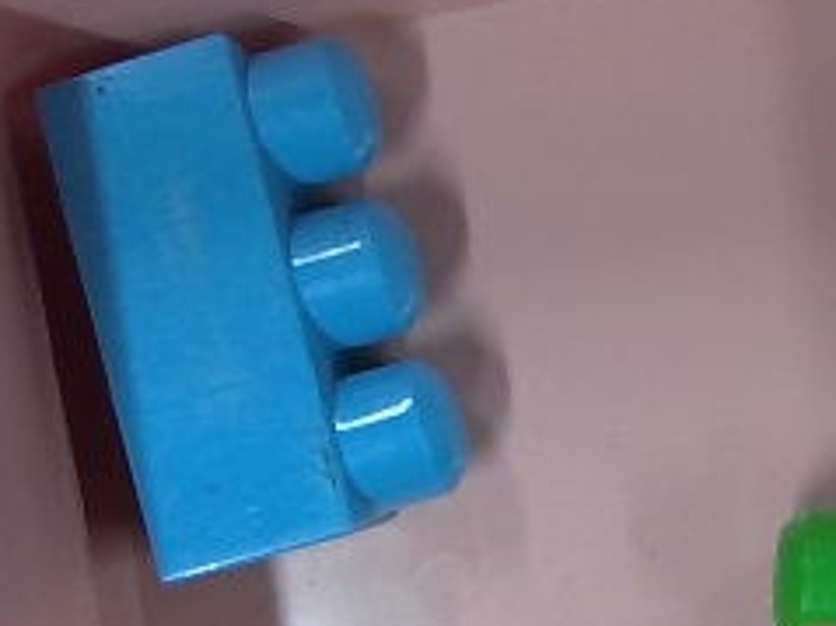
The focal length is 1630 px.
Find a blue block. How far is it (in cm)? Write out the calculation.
Location: (239, 288)
Endpoints: (189, 42), (321, 539)
Apparent span = √((321 − 189)² + (539 − 42)²) = 514 px
Real span ≈ 9.4 cm
Distance = focal length × real span / apparent span = 1630 × 9.4 / 514 = 29.8 cm
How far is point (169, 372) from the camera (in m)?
0.297
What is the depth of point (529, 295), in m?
0.325
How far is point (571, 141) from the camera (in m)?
0.324
